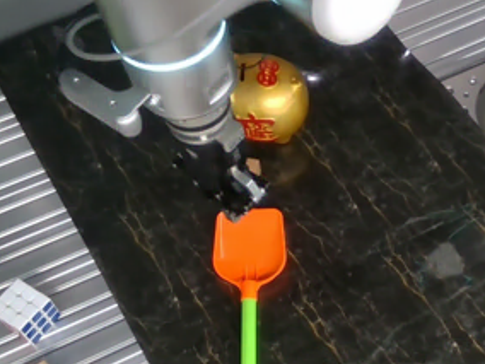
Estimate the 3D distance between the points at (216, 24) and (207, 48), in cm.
2.2
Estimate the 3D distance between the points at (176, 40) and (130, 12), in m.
0.046
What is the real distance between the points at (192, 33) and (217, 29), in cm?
3.5
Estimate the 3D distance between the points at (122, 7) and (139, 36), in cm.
3.1
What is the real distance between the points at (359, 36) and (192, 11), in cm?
13.7
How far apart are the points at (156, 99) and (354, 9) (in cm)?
21.5
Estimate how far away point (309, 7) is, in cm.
61.3
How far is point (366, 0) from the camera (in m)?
0.612
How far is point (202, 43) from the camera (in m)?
0.671
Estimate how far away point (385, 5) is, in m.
0.635
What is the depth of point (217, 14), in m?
0.677
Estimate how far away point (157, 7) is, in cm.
61.6
